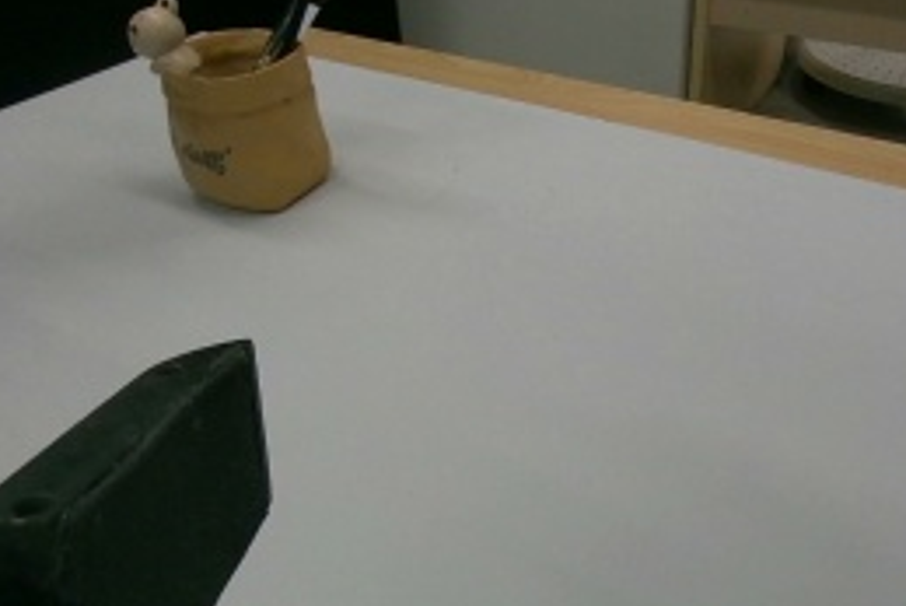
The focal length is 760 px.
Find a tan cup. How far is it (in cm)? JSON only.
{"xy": [246, 134], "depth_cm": 38.5}
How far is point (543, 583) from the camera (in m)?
0.232
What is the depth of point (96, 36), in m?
1.159
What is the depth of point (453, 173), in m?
0.441
